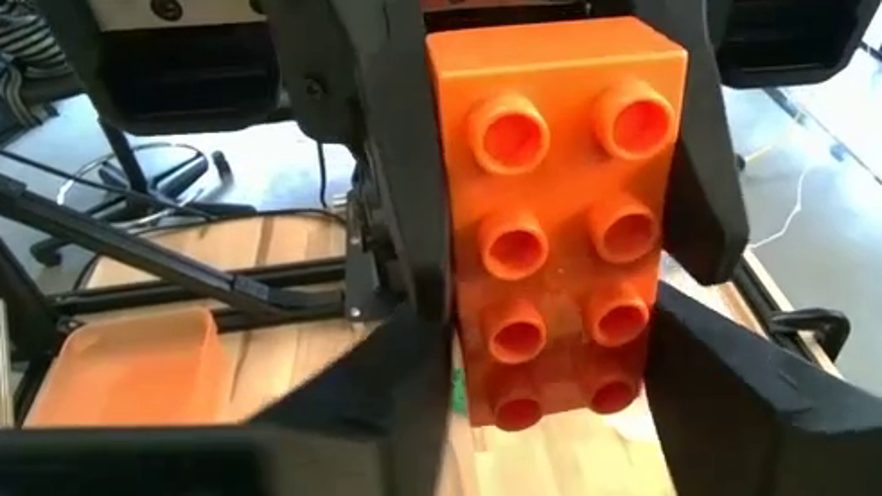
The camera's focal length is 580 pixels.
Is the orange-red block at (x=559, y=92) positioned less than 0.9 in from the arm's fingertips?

No

